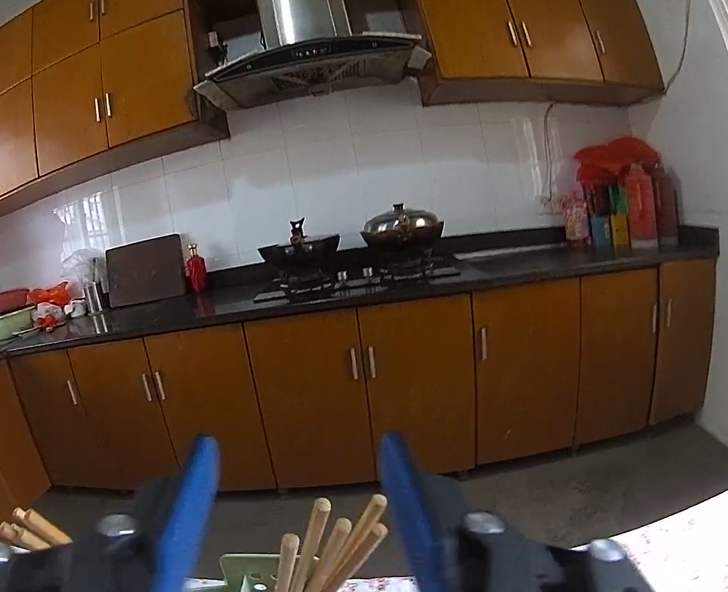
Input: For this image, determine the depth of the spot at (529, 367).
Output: Roughly 1.38 m from the viewpoint.
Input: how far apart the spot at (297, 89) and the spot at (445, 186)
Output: Straight line: 0.75 m.
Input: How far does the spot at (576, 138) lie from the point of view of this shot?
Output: It's about 1.79 m away.
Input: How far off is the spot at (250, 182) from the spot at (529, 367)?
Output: About 1.35 m, straight-line.
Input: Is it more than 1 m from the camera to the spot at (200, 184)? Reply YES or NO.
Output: YES
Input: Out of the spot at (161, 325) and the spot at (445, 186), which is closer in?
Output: the spot at (161, 325)
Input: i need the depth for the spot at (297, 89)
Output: Somewhere near 1.62 m.
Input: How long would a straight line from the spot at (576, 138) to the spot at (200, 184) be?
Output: About 1.76 m.
